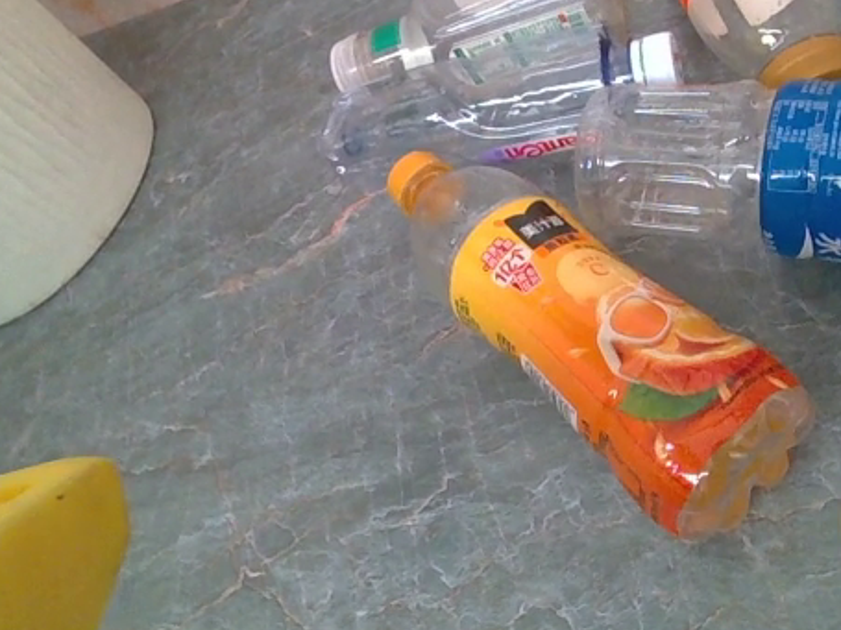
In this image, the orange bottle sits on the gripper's right.
